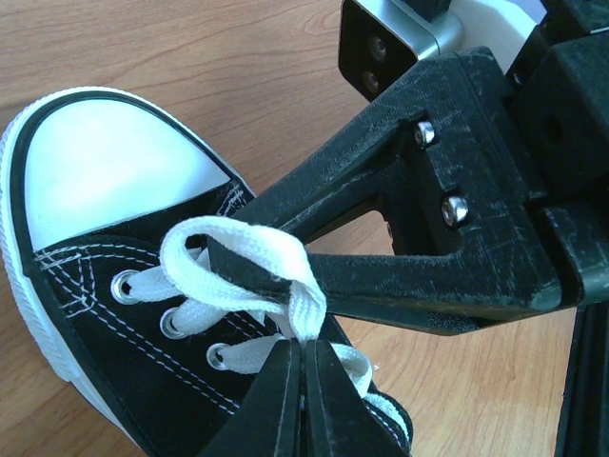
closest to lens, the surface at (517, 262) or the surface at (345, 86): The surface at (517, 262).
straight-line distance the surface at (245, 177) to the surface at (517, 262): 13.9cm.
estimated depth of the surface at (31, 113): 11.0cm.
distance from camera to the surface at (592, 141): 6.8cm.
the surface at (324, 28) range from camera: 28.7cm.
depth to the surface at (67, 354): 10.1cm.
